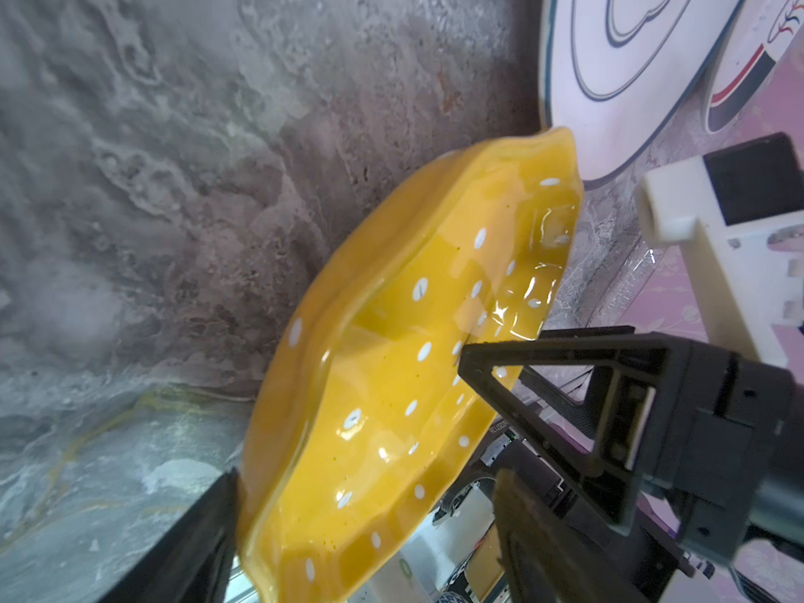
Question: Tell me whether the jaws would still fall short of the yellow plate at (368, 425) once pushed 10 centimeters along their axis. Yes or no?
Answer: no

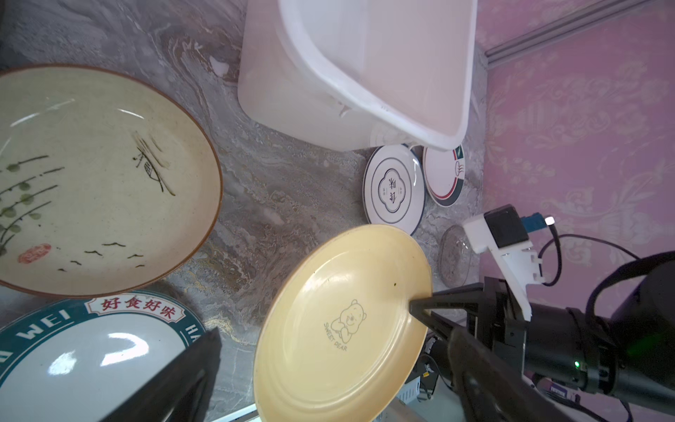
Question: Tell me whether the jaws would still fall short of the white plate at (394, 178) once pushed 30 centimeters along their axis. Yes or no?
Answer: yes

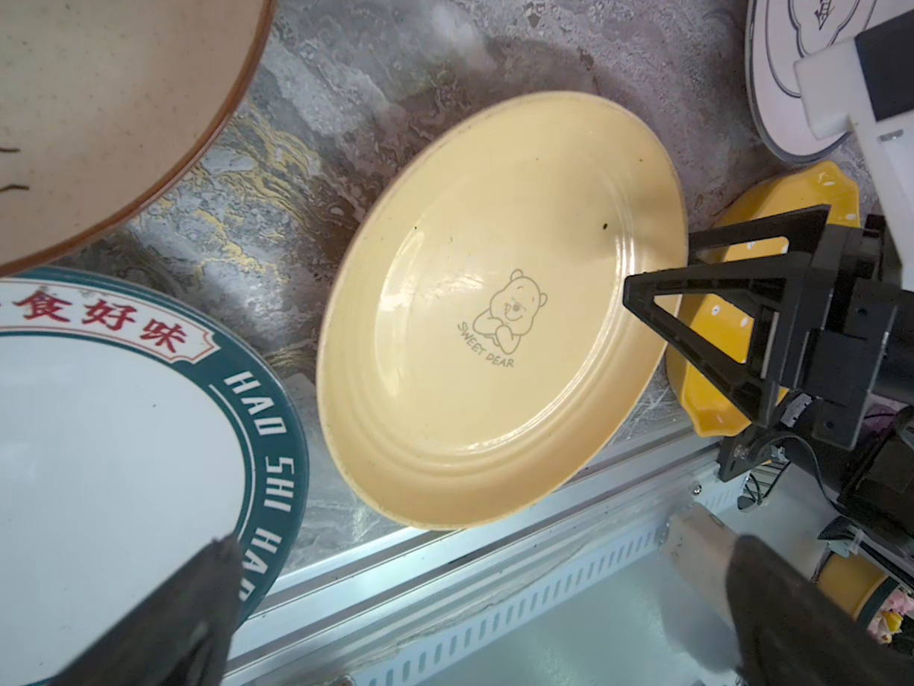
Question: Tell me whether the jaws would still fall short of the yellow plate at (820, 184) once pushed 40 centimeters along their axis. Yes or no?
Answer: no

